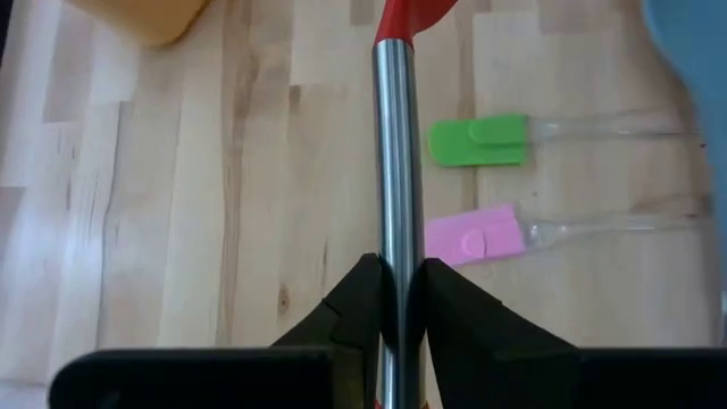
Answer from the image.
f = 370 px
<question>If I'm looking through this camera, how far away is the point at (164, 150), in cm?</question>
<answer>28.1 cm or so.</answer>
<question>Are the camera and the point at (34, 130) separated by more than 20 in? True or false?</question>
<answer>False</answer>
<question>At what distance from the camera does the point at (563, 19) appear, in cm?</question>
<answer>About 24.4 cm from the camera.</answer>
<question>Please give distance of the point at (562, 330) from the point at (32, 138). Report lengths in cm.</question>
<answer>Straight line: 42.6 cm.</answer>
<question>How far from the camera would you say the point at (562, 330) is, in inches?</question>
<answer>Somewhere near 8.4 in.</answer>
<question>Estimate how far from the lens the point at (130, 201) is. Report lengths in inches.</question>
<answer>The camera is 11.0 in from the point at (130, 201).</answer>
